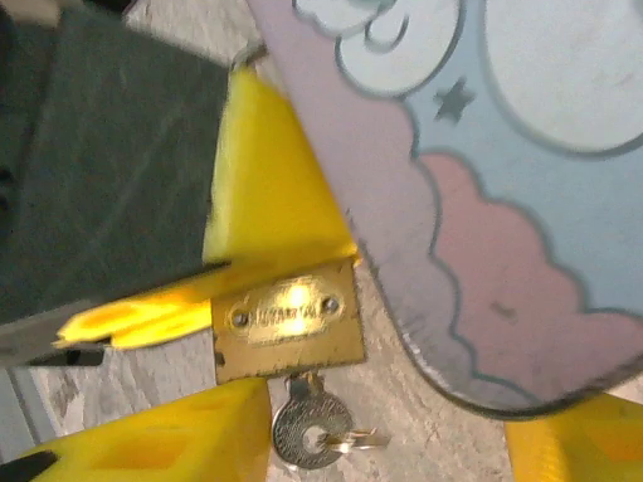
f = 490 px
The TCP, moving up or down in the tool frame to center on the brass padlock at column 288, row 320, needs to go 0.5 inches up.
Getting the fingertips onto the silvery key at column 310, row 427 requires moving 0.6 inches left, 0.2 inches down and 0.0 inches back.
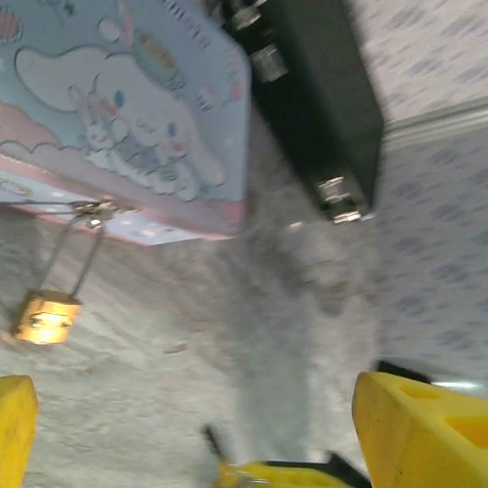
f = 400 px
The TCP, moving up or down in the tool frame to center on the pale blue cartoon tin at column 81, row 102, needs to go 2.1 inches up.
